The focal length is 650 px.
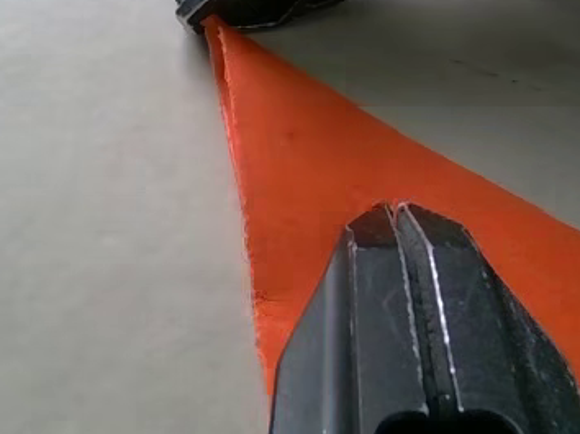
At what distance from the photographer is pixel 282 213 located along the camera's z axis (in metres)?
0.102

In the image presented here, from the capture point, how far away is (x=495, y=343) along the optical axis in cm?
6.2

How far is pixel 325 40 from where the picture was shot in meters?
0.129

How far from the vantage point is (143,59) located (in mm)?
121

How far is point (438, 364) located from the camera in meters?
0.061

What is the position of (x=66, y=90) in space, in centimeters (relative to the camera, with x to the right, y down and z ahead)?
(-3.9, -2.2, 11.7)

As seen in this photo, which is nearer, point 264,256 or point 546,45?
point 264,256

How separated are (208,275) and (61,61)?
5.3 centimetres

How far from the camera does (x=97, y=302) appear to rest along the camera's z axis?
0.096m

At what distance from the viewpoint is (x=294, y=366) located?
2.69 inches

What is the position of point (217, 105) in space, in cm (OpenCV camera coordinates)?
(-1.3, -2.0, 11.6)

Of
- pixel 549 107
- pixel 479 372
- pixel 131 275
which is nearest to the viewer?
pixel 479 372

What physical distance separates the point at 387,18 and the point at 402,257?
0.075 metres

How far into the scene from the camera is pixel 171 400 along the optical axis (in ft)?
0.290

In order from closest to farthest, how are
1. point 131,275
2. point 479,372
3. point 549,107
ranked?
1. point 479,372
2. point 131,275
3. point 549,107

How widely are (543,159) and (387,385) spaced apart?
7.5cm

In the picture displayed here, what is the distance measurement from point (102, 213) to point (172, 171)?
0.013 m

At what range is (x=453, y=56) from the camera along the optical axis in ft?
0.422

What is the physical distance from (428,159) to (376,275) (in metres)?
0.048

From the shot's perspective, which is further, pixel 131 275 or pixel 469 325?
pixel 131 275

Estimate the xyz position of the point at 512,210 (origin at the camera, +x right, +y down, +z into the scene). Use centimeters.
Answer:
(3.8, -0.1, 10.8)

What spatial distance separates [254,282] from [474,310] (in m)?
0.041
